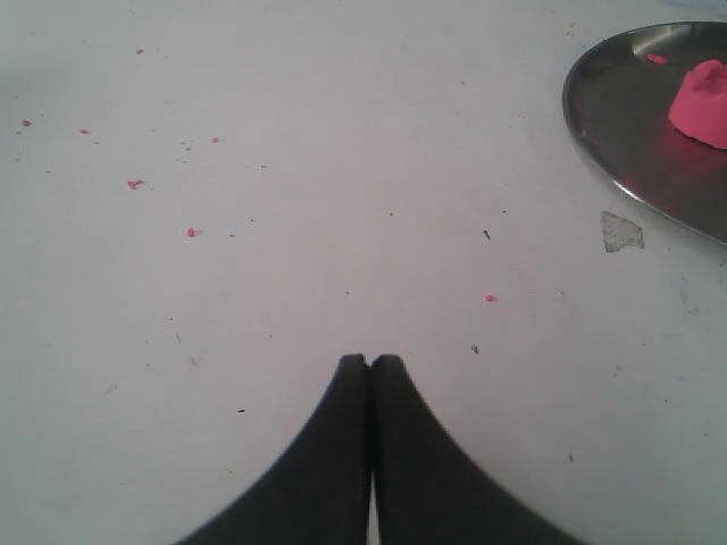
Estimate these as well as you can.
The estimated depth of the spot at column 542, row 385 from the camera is 23.8 centimetres.
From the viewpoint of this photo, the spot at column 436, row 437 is 8.4 centimetres away.
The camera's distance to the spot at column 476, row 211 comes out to 31.6 centimetres.
